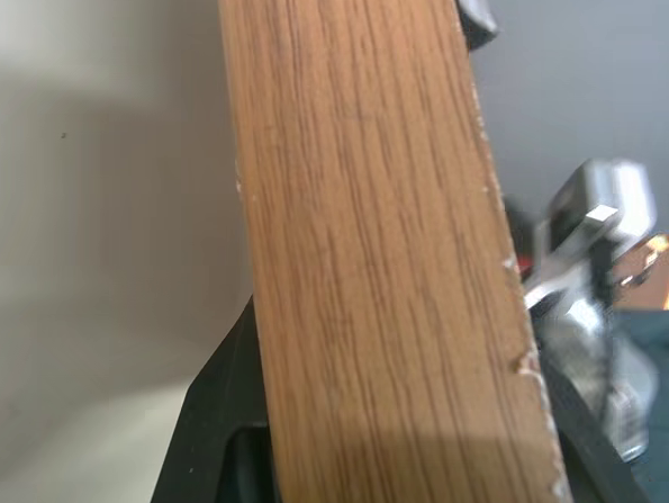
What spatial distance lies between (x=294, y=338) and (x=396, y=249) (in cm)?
1.8

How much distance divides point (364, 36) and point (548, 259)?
20.6cm

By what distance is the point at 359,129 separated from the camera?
0.195ft

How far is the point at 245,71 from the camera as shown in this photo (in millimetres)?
61

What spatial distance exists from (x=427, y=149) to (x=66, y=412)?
85mm

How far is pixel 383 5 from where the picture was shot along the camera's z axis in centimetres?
6.1

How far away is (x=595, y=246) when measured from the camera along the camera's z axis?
0.681ft

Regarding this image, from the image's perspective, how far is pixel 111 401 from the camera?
9.4 cm

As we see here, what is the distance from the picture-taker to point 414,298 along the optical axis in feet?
0.186

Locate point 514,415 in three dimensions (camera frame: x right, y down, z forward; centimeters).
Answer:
(2.2, 2.0, 5.5)

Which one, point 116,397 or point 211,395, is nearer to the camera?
point 211,395

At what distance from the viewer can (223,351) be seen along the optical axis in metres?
0.075

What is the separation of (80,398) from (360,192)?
0.244 feet

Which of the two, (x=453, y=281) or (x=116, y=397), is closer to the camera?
(x=453, y=281)

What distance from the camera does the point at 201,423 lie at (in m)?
0.063

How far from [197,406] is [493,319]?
0.144 ft

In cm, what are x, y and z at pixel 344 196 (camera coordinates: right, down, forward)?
(0.1, -0.7, 5.9)

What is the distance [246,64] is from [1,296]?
0.202 feet

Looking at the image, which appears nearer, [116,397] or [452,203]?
[452,203]

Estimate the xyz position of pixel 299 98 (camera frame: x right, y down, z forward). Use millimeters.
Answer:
(-5, -21, 60)

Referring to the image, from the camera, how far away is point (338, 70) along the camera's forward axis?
0.060m
